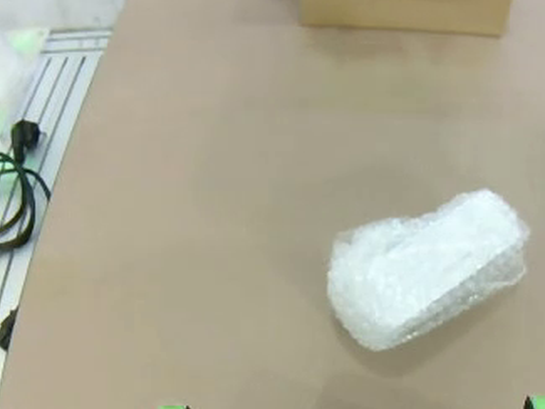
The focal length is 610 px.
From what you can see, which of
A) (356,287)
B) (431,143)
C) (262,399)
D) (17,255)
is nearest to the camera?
(356,287)

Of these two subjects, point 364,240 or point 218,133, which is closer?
point 364,240

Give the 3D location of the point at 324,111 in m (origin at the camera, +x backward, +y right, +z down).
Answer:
(-0.614, 0.051, -0.094)

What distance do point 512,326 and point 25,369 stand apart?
1.323 ft

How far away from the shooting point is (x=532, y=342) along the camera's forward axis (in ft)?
1.49

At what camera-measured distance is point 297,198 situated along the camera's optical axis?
1.808 feet

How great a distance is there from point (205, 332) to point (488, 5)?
1.542 feet

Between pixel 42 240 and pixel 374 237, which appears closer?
pixel 374 237

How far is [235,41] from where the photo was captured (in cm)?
69.0

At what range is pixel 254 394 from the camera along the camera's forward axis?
44.8cm

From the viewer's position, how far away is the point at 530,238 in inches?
20.07

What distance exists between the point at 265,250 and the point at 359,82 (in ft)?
0.74

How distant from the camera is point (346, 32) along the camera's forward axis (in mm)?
689

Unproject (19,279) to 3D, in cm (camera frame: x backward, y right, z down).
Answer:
(-68.2, -30.2, 8.3)

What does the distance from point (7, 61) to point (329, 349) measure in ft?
2.16

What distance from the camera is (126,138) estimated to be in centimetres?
61.1

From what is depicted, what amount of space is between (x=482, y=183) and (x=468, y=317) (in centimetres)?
14.2

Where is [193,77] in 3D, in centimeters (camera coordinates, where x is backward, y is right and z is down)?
(-65.7, -8.7, -13.8)

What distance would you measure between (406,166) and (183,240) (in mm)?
217

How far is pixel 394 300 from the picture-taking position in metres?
0.40

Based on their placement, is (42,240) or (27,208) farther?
(27,208)

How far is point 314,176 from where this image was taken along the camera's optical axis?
565 mm

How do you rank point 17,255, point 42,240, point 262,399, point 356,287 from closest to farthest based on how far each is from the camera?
point 356,287
point 262,399
point 42,240
point 17,255
